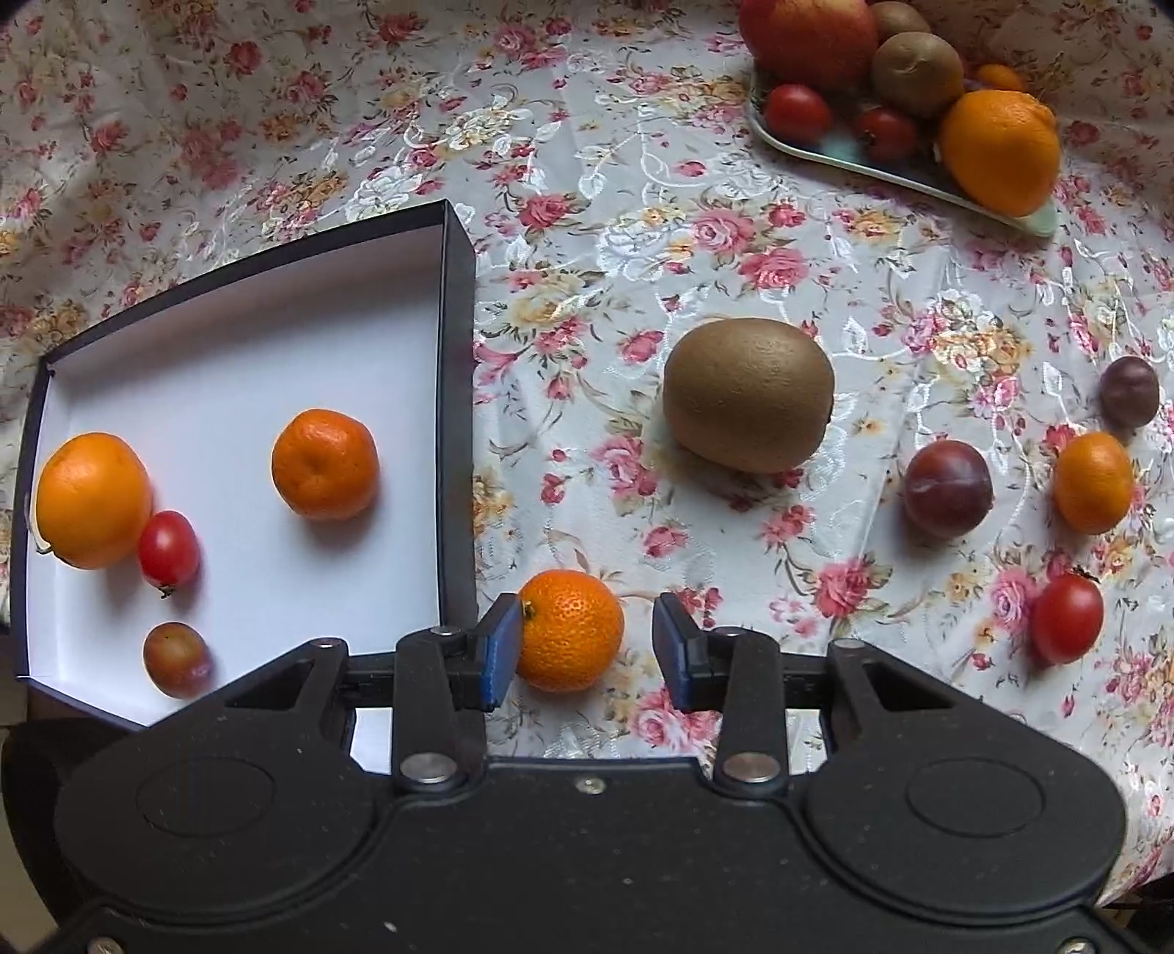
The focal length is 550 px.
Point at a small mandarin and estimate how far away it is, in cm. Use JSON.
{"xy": [569, 632], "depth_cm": 14.8}
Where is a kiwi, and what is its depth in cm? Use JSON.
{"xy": [749, 395], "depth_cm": 15.8}
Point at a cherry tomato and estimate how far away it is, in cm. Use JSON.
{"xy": [169, 549], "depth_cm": 18.9}
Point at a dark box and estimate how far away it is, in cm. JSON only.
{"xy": [457, 412], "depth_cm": 18.6}
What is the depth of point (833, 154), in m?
0.221
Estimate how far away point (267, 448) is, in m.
0.216
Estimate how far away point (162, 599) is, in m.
0.209
